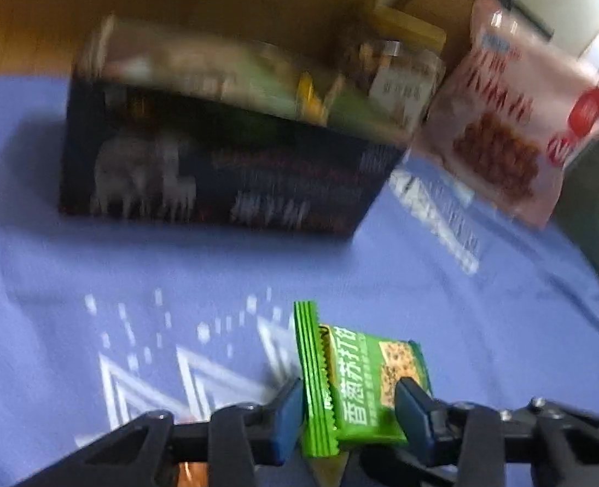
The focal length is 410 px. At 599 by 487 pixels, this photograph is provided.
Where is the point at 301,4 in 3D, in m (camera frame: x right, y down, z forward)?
(-0.006, -0.240, 0.357)

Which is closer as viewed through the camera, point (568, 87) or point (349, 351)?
point (349, 351)

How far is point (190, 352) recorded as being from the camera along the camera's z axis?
0.174m

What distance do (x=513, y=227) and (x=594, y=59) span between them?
1.294ft

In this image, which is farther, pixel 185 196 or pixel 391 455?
pixel 185 196

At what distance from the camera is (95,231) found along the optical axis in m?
0.199

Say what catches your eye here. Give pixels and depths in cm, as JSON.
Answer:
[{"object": "green foil cracker packet", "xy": [364, 387], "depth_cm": 14.6}]

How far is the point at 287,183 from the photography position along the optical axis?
0.777 ft

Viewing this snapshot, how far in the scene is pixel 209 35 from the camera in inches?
13.99

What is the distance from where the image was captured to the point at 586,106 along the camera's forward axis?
1.274 ft

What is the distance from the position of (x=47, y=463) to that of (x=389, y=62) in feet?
1.232

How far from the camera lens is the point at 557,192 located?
0.452 metres

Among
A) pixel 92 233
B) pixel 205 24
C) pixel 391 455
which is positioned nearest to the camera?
pixel 391 455

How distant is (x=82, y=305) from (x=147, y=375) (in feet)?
0.148

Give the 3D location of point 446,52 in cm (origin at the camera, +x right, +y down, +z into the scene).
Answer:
(16.9, -23.9, 43.6)

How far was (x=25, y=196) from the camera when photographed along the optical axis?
0.628ft

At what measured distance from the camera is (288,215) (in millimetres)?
254

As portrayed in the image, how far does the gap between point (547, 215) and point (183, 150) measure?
0.476 m
